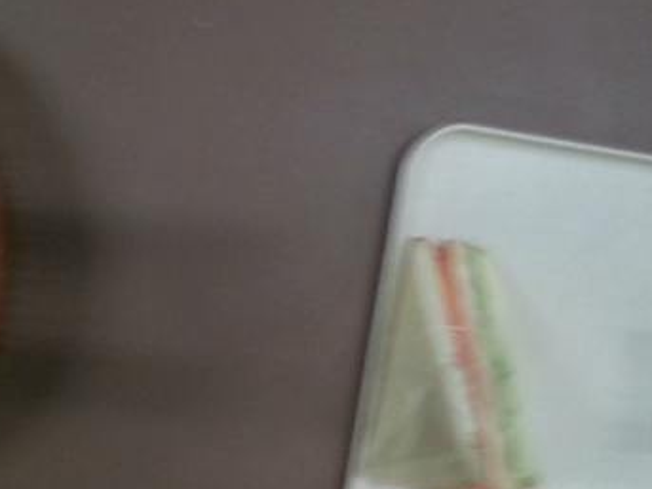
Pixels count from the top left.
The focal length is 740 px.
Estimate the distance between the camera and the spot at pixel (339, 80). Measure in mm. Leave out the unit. 420
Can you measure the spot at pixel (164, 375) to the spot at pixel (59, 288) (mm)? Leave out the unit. 79
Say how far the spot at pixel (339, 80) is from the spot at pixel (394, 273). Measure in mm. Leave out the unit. 115
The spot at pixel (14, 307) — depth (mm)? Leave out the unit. 421
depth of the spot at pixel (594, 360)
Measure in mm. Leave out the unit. 444
